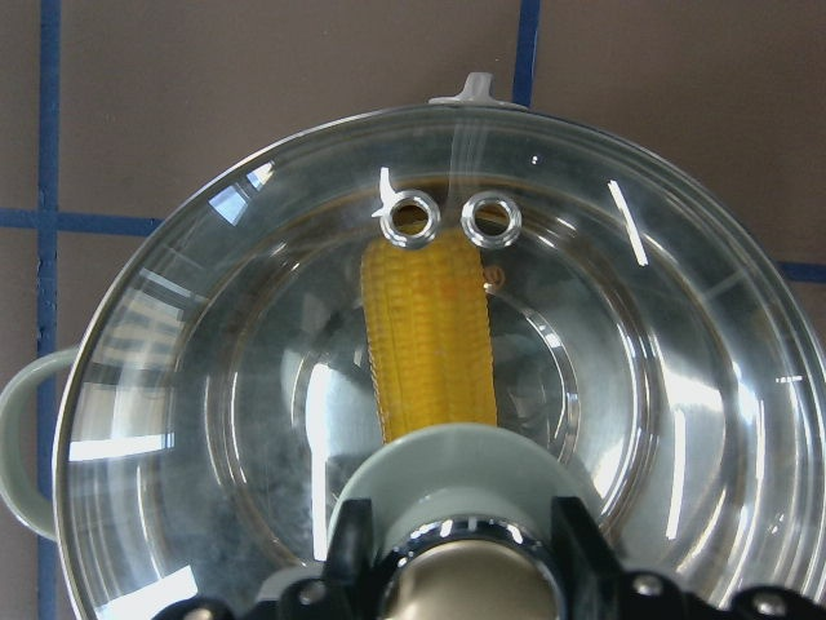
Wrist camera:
[request] Forward gap along the approach axis between gripper tips and the lid near (658, 361)?
a. 8.7 centimetres b. 18.6 centimetres
[reply] a
[request] What vertical correction in the tool frame aligns the tool tip with the lid near (658, 361)?
a. down by 3.0 centimetres b. up by 3.0 centimetres
[reply] b
[request] how far sideways is the lid near (658, 361) from the tool tip
a. right by 8.7 centimetres b. left by 8.7 centimetres
[reply] a
